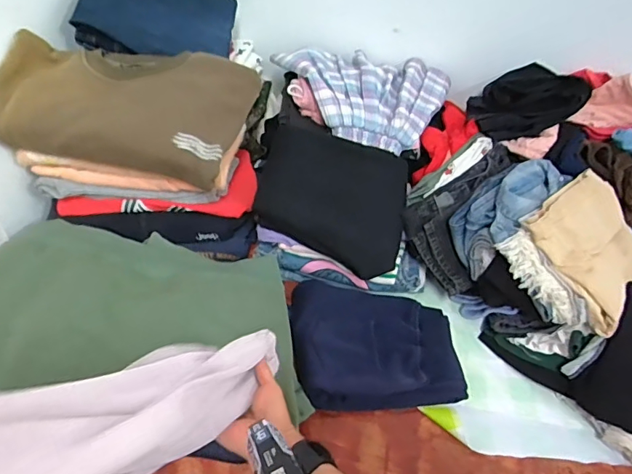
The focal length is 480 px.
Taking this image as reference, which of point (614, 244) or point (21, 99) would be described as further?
point (614, 244)

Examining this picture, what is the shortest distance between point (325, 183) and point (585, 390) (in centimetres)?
54.2

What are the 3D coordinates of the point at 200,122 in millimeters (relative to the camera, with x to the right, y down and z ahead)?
(-177, -176, 742)

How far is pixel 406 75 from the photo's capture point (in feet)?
3.386

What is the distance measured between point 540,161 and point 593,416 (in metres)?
0.442

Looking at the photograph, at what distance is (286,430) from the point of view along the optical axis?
493 millimetres

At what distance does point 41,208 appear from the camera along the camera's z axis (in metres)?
0.900

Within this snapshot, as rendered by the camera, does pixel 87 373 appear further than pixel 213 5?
No

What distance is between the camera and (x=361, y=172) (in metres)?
0.834

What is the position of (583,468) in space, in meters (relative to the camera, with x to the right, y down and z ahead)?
(0.416, 0.360, 0.748)

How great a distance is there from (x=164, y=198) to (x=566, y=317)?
2.269ft

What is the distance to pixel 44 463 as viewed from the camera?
365 mm

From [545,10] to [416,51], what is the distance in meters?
0.357

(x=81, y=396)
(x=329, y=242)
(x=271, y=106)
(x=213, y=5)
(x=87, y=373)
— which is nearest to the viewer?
(x=81, y=396)

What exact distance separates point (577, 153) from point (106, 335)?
85.9cm

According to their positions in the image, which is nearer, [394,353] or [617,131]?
[394,353]

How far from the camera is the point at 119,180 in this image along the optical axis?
813 mm

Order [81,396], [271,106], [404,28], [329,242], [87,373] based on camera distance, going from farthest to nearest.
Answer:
[404,28] > [271,106] > [329,242] > [87,373] > [81,396]

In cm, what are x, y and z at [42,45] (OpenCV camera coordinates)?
(-44.8, -31.4, 79.5)

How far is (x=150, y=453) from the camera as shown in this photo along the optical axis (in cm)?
40.5

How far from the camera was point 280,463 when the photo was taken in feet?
1.330

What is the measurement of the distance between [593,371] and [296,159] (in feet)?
1.979

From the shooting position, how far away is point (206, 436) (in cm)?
46.2
